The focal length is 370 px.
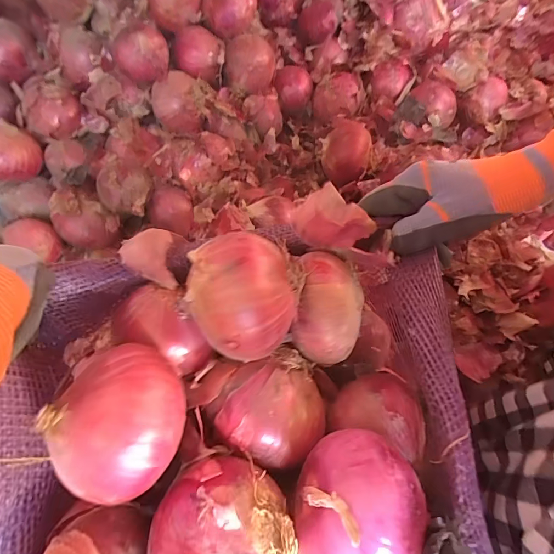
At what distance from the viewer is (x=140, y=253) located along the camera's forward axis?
24.6 cm

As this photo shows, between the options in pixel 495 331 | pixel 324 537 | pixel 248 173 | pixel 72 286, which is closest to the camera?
pixel 324 537

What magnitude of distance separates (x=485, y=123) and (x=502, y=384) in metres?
0.404

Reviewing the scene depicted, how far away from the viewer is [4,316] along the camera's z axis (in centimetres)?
15.7

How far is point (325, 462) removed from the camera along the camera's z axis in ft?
0.655

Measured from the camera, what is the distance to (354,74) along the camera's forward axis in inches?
23.08

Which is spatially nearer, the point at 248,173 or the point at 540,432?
the point at 540,432

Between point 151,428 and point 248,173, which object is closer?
point 151,428

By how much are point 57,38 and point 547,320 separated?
29.86 inches

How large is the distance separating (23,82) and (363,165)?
495 mm

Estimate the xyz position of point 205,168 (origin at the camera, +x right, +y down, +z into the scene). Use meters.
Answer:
(-0.102, -0.157, 0.536)

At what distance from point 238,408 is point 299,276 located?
0.090m

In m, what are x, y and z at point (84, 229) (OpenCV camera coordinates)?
(-0.267, -0.067, 0.516)

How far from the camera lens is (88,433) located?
6.78 inches

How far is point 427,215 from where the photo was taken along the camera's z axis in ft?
0.872

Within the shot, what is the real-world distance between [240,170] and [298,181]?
92 mm

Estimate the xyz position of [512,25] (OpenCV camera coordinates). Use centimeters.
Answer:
(39.5, -42.2, 62.5)

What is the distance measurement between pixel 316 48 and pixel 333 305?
1.816ft

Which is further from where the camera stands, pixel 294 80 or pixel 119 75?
pixel 294 80

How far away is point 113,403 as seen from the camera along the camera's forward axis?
0.176 m

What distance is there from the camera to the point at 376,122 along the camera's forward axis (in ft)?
1.925

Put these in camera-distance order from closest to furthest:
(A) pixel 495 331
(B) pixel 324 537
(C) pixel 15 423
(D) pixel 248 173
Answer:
(B) pixel 324 537, (C) pixel 15 423, (A) pixel 495 331, (D) pixel 248 173

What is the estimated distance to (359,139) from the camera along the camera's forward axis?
53.5 cm
